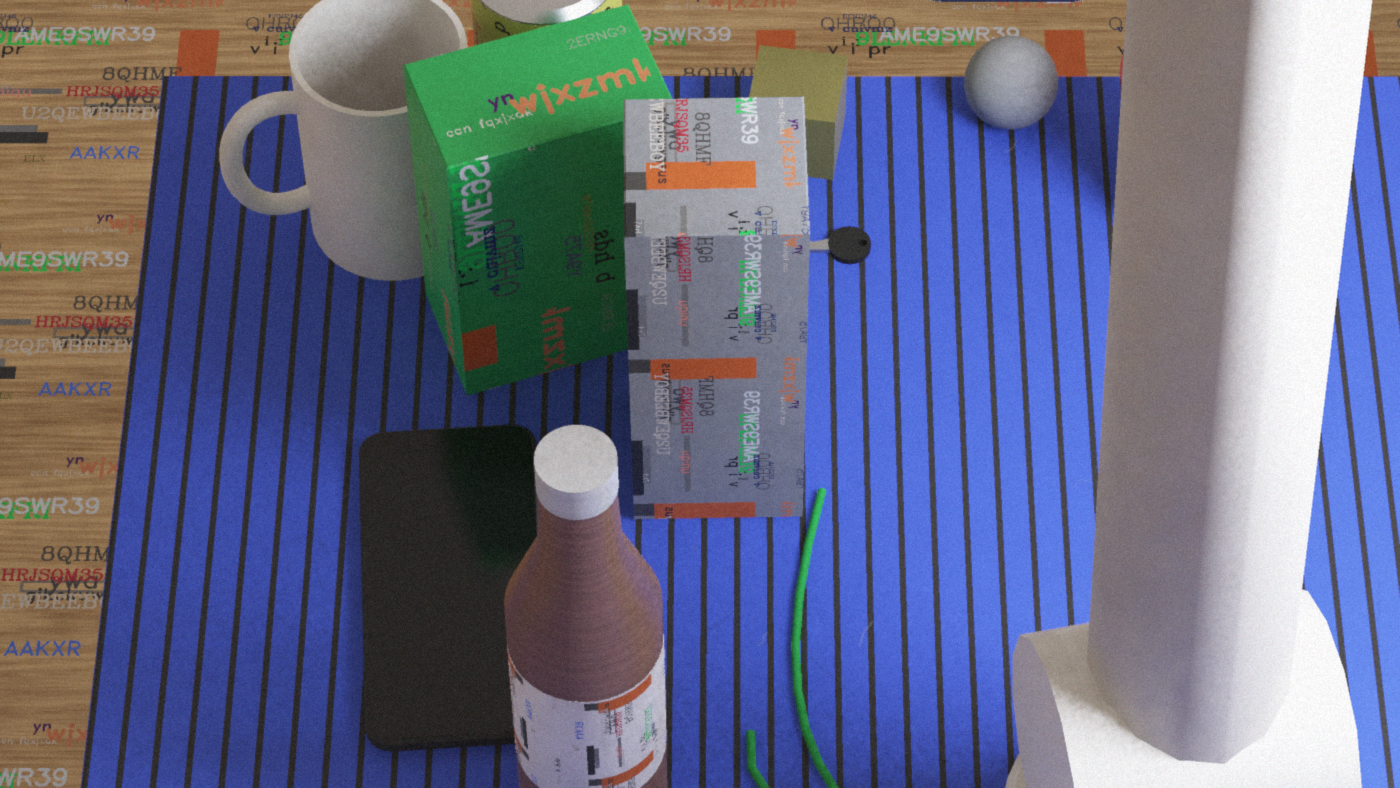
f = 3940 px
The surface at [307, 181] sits 6 feet from the camera.
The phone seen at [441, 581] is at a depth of 5 feet.
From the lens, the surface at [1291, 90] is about 4 feet away.
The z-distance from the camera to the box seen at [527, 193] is 5 feet.
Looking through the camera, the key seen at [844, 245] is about 6 feet away.
